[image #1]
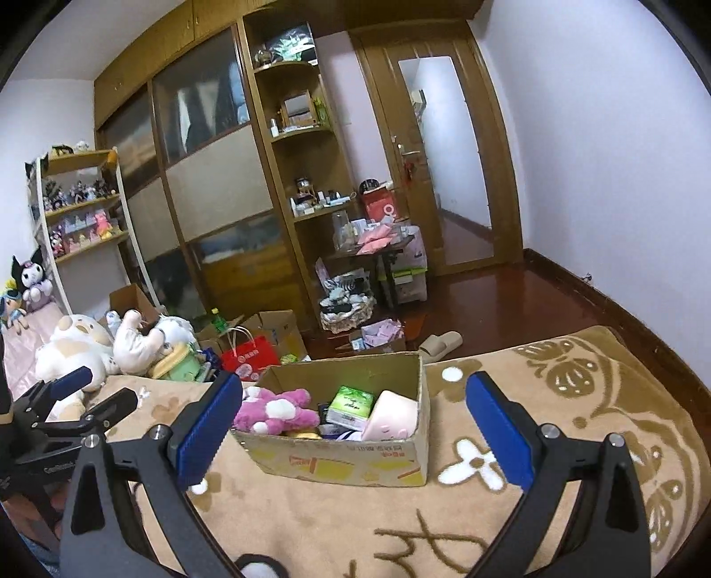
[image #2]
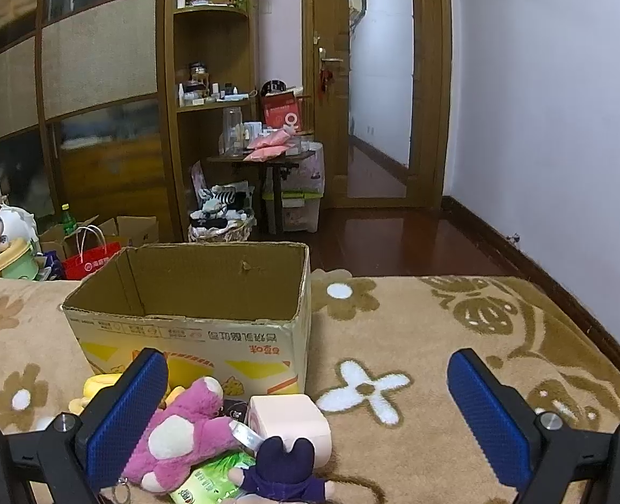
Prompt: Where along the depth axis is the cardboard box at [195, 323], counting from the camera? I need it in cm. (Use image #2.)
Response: About 25.0 cm from the camera.

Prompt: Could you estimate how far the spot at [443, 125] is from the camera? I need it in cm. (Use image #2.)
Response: Close to 187.8 cm.

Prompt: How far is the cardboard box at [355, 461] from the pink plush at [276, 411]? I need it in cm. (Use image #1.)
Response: I'd say 12.0 cm.

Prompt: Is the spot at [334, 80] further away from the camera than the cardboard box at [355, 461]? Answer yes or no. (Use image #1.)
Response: yes

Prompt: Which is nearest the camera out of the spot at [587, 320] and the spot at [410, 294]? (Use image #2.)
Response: It looks like the spot at [410, 294] is nearer.

